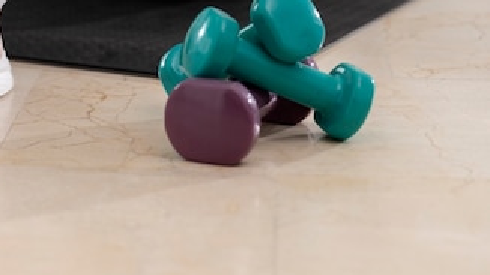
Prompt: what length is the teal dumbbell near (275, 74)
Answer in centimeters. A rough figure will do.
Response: It comes to about 16 cm.

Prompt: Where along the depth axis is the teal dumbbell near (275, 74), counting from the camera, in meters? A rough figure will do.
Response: 1.83 m, roughly.

